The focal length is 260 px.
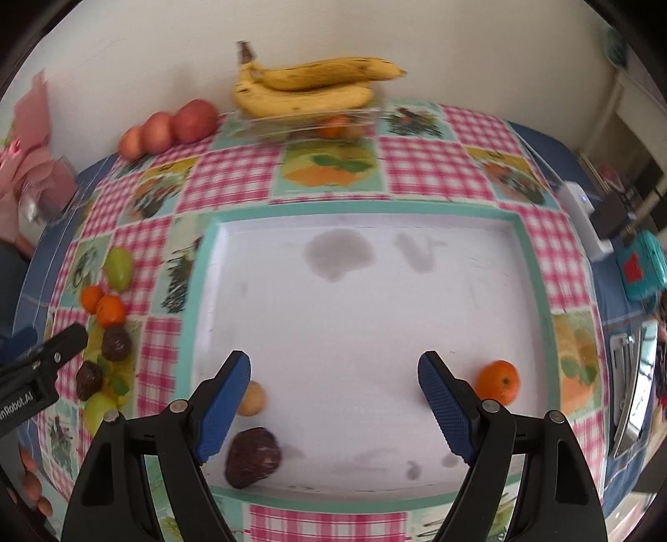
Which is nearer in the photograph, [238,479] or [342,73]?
[238,479]

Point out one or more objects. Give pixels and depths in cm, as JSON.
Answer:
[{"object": "dark brown fruit", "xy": [253, 456], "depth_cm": 13.0}, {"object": "white tray", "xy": [367, 316], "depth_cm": 19.4}, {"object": "small tan fruit", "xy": [253, 399], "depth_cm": 15.5}]

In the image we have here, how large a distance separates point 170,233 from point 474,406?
12.16 inches

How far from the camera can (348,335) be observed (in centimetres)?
18.9

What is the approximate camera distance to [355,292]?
0.664 feet

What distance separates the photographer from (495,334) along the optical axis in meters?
0.18

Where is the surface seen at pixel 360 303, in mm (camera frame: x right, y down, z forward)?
(22, 13, 199)

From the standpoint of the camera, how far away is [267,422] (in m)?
0.17

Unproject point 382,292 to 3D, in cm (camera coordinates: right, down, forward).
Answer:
(4.0, 0.5, 20.1)

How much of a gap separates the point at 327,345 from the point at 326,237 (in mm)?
95

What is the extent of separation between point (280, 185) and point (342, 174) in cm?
6.7

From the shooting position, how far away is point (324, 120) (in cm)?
25.4

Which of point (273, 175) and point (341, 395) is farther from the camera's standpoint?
point (273, 175)

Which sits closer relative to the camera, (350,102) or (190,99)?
(350,102)

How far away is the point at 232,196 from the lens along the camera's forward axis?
0.833 ft

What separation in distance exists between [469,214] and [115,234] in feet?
1.44

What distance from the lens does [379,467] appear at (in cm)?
14.9

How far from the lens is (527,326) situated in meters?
0.18
